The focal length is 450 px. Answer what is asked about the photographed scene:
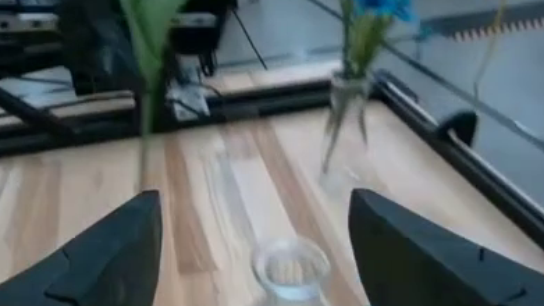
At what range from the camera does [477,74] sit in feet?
10.391

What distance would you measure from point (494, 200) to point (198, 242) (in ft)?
1.125

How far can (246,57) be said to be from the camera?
3.590 metres

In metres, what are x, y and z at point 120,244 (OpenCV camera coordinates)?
(-0.025, 0.015, 0.073)

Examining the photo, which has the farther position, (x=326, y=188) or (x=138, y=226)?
(x=326, y=188)

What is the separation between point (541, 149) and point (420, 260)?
264.2 cm

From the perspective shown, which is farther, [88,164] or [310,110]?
[310,110]

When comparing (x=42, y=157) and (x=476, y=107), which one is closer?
(x=42, y=157)

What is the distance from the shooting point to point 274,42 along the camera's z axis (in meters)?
3.843

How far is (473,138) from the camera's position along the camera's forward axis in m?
0.683

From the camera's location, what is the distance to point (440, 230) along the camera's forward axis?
0.087 metres

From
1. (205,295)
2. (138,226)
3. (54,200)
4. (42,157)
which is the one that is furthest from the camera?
(42,157)

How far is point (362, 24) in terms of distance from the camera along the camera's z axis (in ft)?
1.491

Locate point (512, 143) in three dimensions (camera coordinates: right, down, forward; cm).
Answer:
(120.6, -4.9, 244.4)

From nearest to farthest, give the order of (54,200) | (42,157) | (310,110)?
1. (54,200)
2. (42,157)
3. (310,110)

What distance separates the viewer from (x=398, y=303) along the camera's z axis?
8.8 cm

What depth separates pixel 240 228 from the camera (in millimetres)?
521

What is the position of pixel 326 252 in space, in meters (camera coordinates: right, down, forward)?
(0.055, 0.104, 0.490)

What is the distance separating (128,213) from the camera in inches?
3.43

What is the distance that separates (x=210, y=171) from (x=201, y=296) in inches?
8.29

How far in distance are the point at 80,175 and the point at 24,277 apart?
59.8 centimetres

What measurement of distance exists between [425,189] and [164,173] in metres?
0.335

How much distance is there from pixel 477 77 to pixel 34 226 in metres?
3.122
